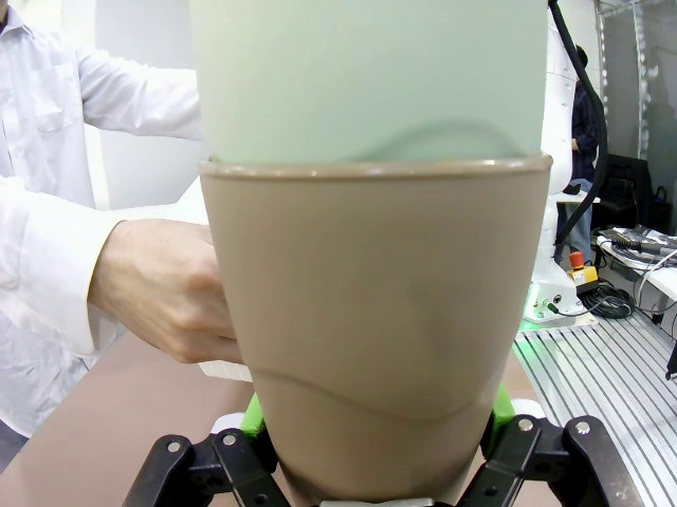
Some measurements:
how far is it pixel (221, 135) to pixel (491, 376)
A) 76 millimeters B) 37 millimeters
A) 76 millimeters

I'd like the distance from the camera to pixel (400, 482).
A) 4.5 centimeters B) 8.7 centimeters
B) 8.7 centimeters

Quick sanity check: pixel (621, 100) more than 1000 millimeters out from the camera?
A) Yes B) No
A) Yes

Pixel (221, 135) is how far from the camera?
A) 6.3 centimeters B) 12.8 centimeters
A) 6.3 centimeters

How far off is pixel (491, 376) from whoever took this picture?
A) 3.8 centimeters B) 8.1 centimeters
B) 8.1 centimeters

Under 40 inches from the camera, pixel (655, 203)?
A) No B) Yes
A) No

